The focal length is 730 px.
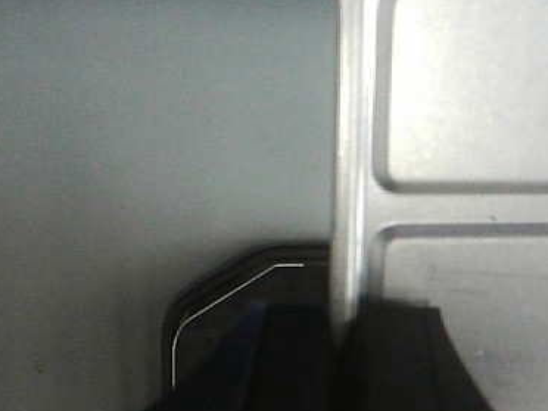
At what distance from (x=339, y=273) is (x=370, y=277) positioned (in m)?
0.013

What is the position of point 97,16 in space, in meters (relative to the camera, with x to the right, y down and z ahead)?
(-0.212, -0.229, 0.901)

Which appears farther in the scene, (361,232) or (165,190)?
(165,190)

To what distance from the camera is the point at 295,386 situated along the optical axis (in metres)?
0.093

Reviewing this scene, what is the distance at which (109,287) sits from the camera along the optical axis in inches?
36.62

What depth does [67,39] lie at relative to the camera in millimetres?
901

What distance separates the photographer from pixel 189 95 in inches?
35.33

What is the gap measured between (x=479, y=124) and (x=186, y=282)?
0.832 metres

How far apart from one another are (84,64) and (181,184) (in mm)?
186

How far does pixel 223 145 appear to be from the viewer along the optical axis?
0.907 metres

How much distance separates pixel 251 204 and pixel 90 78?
24.7cm

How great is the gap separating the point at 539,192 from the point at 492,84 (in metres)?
0.022

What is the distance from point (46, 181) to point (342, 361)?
853 millimetres

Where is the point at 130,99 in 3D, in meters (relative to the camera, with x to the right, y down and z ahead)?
(-0.173, -0.129, 0.898)

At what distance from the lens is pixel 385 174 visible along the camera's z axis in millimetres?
128

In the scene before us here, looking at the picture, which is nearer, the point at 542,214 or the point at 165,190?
the point at 542,214

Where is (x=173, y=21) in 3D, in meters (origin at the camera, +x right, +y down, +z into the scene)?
(-0.121, -0.222, 0.887)

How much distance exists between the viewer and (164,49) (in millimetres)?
889

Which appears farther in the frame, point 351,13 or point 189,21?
point 189,21

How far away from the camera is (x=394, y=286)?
0.433 ft

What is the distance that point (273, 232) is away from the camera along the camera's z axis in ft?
3.048
